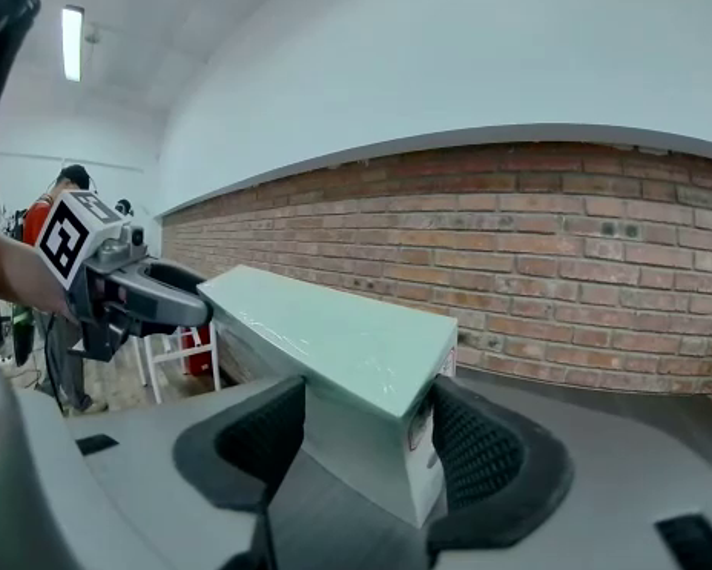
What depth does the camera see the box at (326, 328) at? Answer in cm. Roughly 11.0 centimeters.
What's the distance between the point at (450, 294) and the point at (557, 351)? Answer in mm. Roughly 355 millimeters.
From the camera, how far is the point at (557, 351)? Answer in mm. Roughly 507 millimeters.
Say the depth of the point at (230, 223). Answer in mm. Roughly 1460 millimeters.
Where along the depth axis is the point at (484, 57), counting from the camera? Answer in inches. Roughly 15.7 inches.
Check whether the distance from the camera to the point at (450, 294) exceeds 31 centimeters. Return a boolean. True
